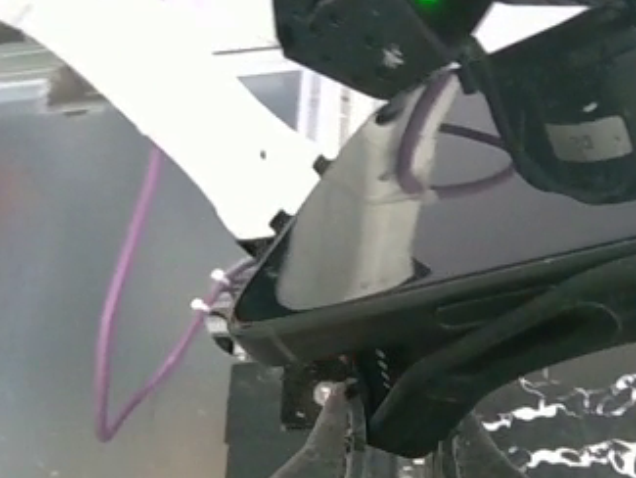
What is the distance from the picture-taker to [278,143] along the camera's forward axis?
1.533 feet

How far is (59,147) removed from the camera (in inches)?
30.57

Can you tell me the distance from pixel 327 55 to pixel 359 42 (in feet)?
0.06

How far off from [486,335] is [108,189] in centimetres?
68.1

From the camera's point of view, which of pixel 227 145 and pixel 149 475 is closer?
pixel 227 145

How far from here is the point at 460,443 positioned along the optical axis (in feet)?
0.35

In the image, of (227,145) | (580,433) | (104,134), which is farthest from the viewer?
(104,134)

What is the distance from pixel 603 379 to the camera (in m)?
0.52

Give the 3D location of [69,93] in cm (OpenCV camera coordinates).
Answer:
(-24.5, -14.4, 81.6)

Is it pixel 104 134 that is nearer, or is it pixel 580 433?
pixel 580 433

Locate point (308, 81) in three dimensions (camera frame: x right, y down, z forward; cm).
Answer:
(-0.7, -14.9, 75.3)

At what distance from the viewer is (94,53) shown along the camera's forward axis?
16.74 inches

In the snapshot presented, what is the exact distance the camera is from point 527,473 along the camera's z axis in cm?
49.5

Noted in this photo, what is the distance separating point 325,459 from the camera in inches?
4.03

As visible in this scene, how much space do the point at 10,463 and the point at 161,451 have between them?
120 mm

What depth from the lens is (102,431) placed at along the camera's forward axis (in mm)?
589

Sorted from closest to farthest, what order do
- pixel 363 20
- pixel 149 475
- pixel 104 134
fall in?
1. pixel 363 20
2. pixel 149 475
3. pixel 104 134

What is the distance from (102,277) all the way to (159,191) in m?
0.09

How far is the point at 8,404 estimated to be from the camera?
62.6cm

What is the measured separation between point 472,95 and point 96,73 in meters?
0.34

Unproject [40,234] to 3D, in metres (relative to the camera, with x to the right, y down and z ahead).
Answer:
(-0.244, -0.003, 0.719)

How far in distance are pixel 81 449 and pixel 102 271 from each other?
0.16m

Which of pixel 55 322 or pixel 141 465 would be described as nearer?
pixel 141 465
